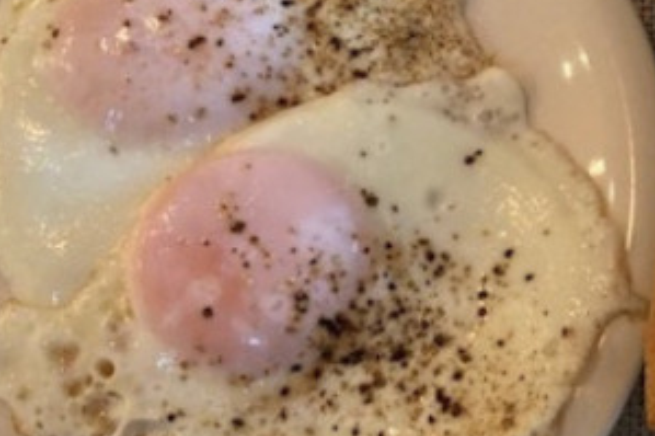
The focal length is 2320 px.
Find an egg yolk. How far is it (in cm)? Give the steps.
Location: (171, 42)
Endpoints: (40, 62), (294, 23)
Size in pixels = √((294 - 40)² + (62 - 23)²) = 257 px
Actual size ≈ 5.3 cm
Distance = focal length × actual size / size in pixels = 2320 × 5.3 / 257 = 47.8 cm
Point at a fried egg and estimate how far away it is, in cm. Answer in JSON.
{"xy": [174, 44], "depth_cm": 47.6}
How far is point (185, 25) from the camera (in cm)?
47.8
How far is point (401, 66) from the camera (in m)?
0.479
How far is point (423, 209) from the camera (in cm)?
46.9
